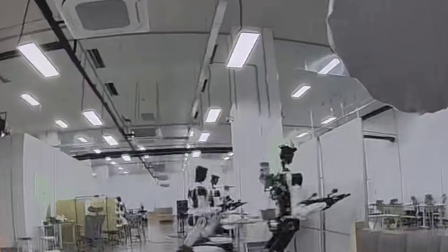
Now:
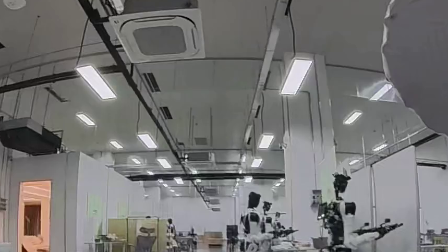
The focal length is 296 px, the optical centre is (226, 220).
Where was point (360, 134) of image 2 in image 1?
[308, 107]
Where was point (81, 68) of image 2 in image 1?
[22, 46]
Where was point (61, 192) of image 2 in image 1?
[7, 176]
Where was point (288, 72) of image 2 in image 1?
[235, 45]
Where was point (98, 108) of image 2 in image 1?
[41, 87]
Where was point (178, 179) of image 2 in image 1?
[125, 156]
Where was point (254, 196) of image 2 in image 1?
[201, 170]
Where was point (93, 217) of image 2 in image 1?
[41, 200]
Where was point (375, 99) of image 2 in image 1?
[323, 73]
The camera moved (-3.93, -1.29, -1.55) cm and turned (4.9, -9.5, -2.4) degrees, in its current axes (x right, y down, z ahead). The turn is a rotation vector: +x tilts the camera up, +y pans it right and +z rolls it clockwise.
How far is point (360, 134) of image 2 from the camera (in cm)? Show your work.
Same point in image 1: (308, 107)
Lens distortion: too large to triangulate
Depth ≈ 774.3 cm
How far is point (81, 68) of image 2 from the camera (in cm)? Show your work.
Same point in image 1: (22, 46)
Lens distortion: too large to triangulate
Depth ≈ 376.6 cm
